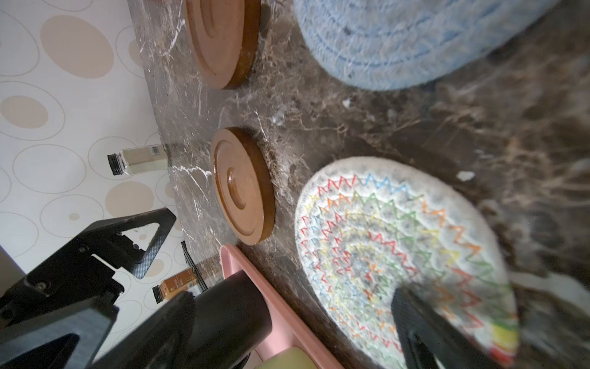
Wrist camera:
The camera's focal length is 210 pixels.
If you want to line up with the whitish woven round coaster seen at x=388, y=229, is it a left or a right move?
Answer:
right
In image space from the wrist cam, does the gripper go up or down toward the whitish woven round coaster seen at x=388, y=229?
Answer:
up
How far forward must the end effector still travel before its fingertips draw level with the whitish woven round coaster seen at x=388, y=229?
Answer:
~0.9 cm
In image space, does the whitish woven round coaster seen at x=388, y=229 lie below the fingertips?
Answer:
no
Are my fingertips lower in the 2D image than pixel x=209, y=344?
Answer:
no
